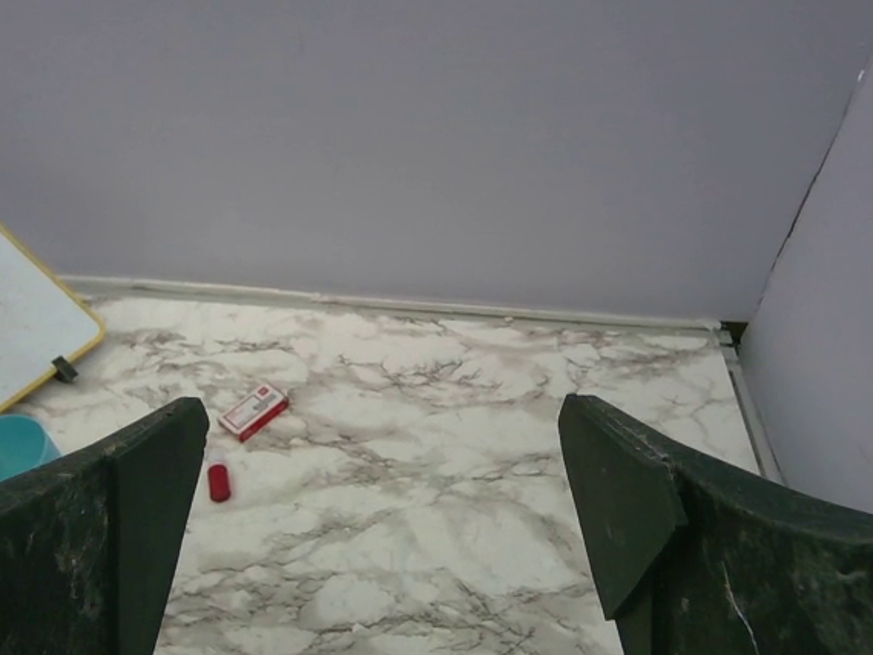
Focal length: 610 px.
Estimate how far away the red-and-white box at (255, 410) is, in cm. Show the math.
Real size ≈ 7.0 cm
Opposite edges: (229, 431), (280, 391)
Size in pixels = √((280 − 229)² + (431 − 391)²) = 65 px
Distance = focal length × real size ÷ size in pixels = 610 × 7.0 ÷ 65 = 65.7 cm
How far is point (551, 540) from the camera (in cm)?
55.8
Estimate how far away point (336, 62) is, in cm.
61.6
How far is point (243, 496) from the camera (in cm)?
60.2
